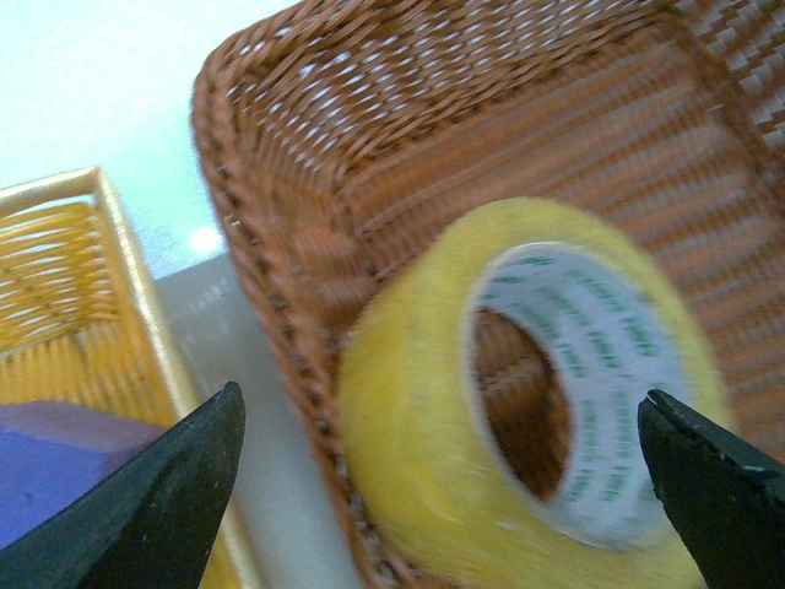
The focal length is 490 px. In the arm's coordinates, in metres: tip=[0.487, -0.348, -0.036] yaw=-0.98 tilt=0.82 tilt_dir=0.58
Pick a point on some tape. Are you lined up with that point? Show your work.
Tape: pixel (411, 422)
Where the gripper would land if it went straight down: (423, 412)
Offset right in the picture ≈ -0.003 m
Offset up in the picture ≈ -0.002 m
Picture right, in the arm's axes = (cos(yaw), sin(yaw)) = (cos(-0.98), sin(-0.98)) = (0.557, -0.830)
Picture up, in the arm's axes = (-sin(yaw), cos(yaw)) = (0.830, 0.557)
Move = offset right × picture right + offset up × picture up = -0.003 × (0.557, -0.830) + (-0.002) × (0.830, 0.557) = (-0.003, 0.001) m
Target = tip + move = (0.487, -0.348) + (-0.003, 0.001) = (0.484, -0.347) m
Length of the move = √((-0.003)² + 0.001²) = 0.003 m
Lined up (within 0.02 m)? 0.003 < 0.02, so yes
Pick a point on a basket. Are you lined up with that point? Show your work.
Basket: pixel (307, 158)
Where the gripper would land if it went straight down: (423, 412)
Offset right in the picture ≈ -0.045 m
Offset up in the picture ≈ 0.113 m
Picture right, in the arm's axes = (cos(yaw), sin(yaw)) = (cos(-0.98), sin(-0.98)) = (0.557, -0.830)
Picture up, in the arm's axes = (-sin(yaw), cos(yaw)) = (0.830, 0.557)
Move = offset right × picture right + offset up × picture up = -0.045 × (0.557, -0.830) + 0.113 × (0.830, 0.557) = (0.069, 0.100) m
Target = tip + move = (0.487, -0.348) + (0.069, 0.100) = (0.556, -0.248) m
Length of the move = √(0.069² + 0.100²) = 0.121 m
Lined up (within 0.02 m)? 0.121 ≥ 0.02, so no
